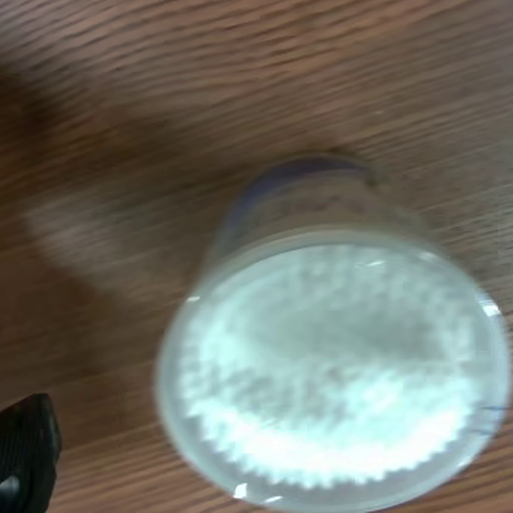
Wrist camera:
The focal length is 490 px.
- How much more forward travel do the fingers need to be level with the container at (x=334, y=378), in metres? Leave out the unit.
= 0.018
